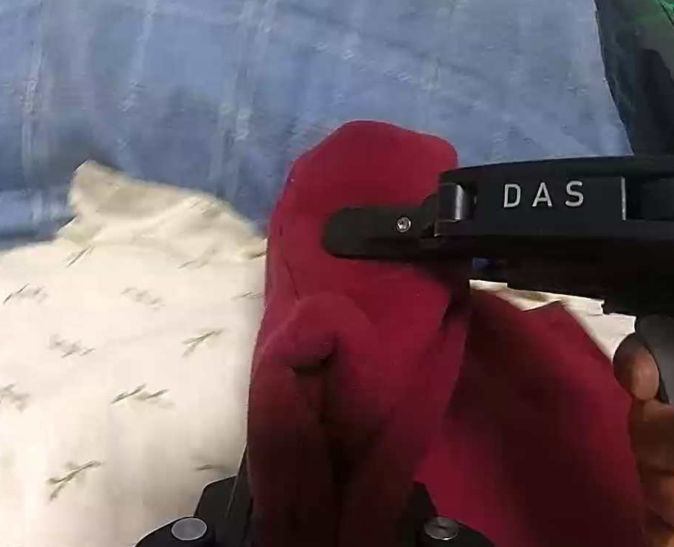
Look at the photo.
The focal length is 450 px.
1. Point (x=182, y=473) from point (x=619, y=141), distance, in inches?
19.9 in
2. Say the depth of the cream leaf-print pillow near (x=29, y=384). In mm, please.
176 mm
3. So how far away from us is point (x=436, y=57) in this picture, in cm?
34.4 cm
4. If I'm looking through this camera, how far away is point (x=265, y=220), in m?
0.349 m
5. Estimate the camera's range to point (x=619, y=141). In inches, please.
16.4 in
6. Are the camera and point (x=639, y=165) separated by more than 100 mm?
No
